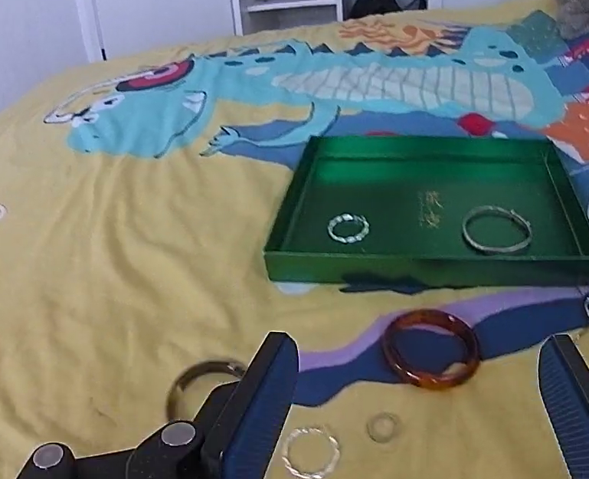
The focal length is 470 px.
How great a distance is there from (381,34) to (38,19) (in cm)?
193.2

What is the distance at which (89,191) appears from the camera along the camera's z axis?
0.614 metres

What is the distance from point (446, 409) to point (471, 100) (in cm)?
51.6

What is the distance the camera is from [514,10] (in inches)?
42.17

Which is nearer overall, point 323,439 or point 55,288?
point 323,439

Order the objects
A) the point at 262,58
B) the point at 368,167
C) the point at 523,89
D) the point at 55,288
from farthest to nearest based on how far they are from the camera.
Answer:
1. the point at 262,58
2. the point at 523,89
3. the point at 368,167
4. the point at 55,288

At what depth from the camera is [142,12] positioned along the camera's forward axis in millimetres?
2234

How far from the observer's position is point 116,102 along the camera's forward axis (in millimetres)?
911

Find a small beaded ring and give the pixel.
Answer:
[348,228]

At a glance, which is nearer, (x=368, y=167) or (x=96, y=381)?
(x=96, y=381)

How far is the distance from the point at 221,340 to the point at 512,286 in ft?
0.833

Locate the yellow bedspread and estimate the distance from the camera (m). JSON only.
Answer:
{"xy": [48, 308], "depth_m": 0.447}

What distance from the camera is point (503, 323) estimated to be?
0.351m

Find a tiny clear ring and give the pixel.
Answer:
(383, 427)

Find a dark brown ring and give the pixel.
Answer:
(201,378)

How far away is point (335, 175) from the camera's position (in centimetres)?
55.4

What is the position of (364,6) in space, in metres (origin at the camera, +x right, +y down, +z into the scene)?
(0.239, -0.924, 1.704)

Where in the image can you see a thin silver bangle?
[498, 229]

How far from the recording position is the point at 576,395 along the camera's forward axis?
78mm

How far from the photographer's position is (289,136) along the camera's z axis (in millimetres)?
648

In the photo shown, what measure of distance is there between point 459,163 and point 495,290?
21.2 centimetres

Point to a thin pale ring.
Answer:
(312, 451)

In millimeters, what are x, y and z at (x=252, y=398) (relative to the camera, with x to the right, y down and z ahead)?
(-10, 31, 91)
